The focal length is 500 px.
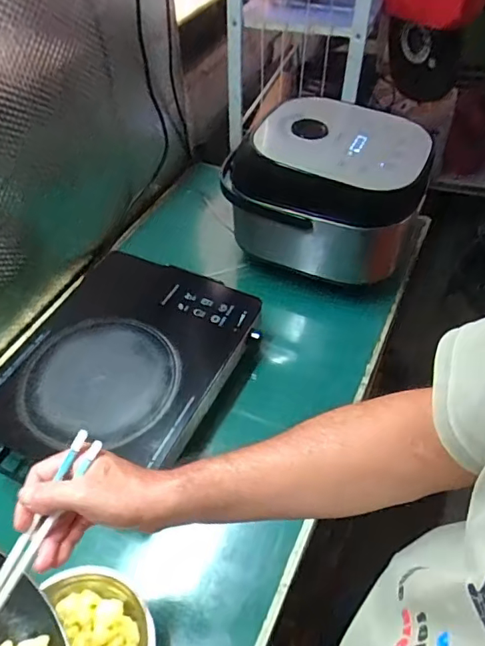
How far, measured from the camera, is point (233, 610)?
603 millimetres

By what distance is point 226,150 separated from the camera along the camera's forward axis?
141.0 cm

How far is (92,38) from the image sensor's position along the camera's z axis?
905 millimetres

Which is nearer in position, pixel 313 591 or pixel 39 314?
pixel 39 314

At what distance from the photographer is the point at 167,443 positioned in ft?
2.213

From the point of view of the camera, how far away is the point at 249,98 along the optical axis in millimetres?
1473

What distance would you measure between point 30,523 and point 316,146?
741 mm

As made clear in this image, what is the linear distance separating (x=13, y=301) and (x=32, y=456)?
13.54 inches

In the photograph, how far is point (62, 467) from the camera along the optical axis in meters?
0.424

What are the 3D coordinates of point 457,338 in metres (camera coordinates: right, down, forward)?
(0.176, 0.013, 0.409)

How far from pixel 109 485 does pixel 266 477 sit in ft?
0.425

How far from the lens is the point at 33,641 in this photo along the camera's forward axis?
1.600 feet

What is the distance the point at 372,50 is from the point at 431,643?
4.903 ft

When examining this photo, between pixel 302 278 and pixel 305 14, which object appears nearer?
pixel 302 278

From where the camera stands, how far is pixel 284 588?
2.032ft

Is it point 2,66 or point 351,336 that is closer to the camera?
point 2,66

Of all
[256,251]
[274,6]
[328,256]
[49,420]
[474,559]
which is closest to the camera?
[474,559]

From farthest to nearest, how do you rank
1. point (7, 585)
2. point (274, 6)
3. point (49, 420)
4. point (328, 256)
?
point (274, 6)
point (328, 256)
point (49, 420)
point (7, 585)

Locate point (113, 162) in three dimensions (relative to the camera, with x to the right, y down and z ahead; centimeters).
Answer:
(-28.1, -35.1, 109.1)

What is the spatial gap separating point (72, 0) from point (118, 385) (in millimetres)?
635

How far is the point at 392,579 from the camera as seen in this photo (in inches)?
17.08

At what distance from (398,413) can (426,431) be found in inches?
1.04

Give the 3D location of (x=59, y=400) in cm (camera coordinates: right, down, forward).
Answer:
(-26.7, 11.3, 72.9)
